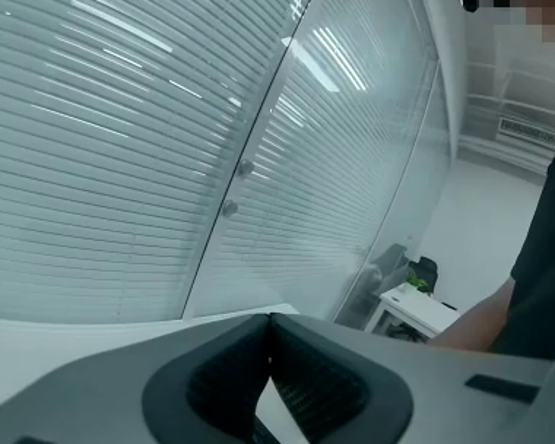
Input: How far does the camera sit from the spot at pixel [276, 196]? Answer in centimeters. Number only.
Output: 62.3
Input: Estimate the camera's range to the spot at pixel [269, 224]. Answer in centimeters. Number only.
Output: 65.0
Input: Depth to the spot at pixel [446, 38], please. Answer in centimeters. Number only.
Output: 104.7
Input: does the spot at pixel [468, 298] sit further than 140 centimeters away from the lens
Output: Yes
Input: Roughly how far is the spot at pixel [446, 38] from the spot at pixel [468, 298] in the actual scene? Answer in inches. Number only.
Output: 120.9
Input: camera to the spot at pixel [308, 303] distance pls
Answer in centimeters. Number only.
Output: 105.9
